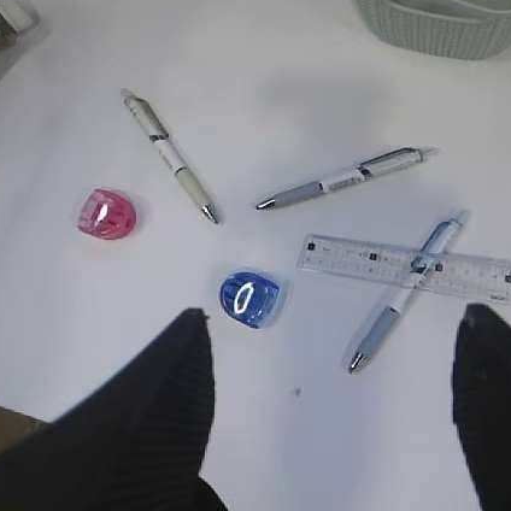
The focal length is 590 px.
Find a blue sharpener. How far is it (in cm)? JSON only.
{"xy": [251, 299], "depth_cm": 43.5}
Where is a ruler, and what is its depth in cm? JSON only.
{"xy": [406, 262], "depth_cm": 44.7}
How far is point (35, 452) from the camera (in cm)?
7.0
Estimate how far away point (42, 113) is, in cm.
52.0
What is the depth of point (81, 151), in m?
0.506
